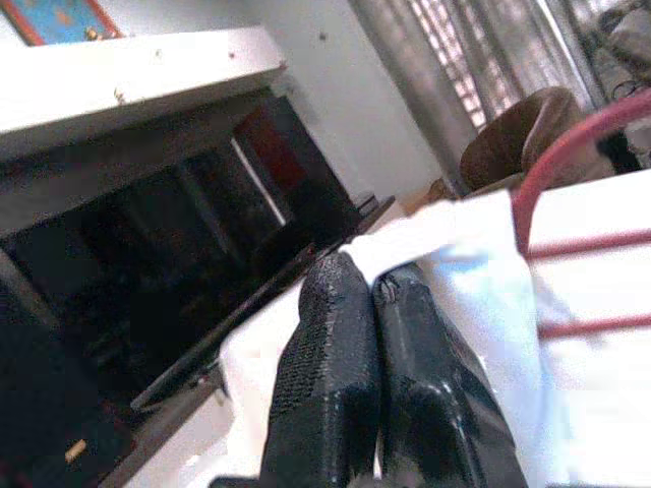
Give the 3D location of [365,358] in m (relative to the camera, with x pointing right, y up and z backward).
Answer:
(0.006, -0.018, -0.064)

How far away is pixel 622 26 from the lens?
91.3cm

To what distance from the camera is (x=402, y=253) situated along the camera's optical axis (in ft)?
0.305

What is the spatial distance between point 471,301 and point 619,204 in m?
0.644

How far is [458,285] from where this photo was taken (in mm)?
101

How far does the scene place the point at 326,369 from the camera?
61 millimetres

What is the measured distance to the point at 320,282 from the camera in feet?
0.259

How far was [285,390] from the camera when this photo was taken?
6.3 centimetres

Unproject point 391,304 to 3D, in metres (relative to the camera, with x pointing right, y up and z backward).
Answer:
(0.012, -0.012, -0.076)

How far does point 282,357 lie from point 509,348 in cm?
6.2

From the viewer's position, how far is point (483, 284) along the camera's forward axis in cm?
10.1

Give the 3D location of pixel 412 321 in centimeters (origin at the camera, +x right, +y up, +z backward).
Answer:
(1.4, -1.4, -7.0)

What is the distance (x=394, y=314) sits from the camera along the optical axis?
73mm

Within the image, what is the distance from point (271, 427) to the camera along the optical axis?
6.2 cm
